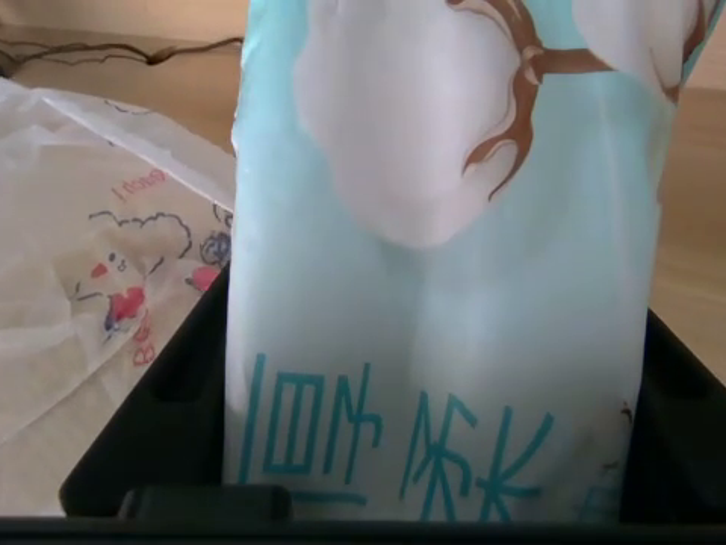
Q1. Estimate how far from the lens the point at column 684, row 277 is. Give it in millimeters. Answer in JSON.
A1. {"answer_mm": 263}

Q2. Estimate how far from the lens the point at column 669, row 300 is. Give it in millimeters. Answer in JSON.
A2. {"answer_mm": 257}

Q3. Estimate how far from the lens the point at column 685, row 211 is. Give it in millimeters. Answer in JSON.
A3. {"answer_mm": 291}

Q4. Estimate how far from the lens the point at column 201, row 168 is. Give it in millimeters. Answer in JSON.
A4. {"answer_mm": 243}

Q5. Estimate how far from the lens the point at column 705, row 170 is. Give it in millimeters. Answer in JSON.
A5. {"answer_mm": 304}

Q6. Estimate how far from the lens the point at column 701, row 264 is. Give it in millimeters. Answer in JSON.
A6. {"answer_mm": 266}

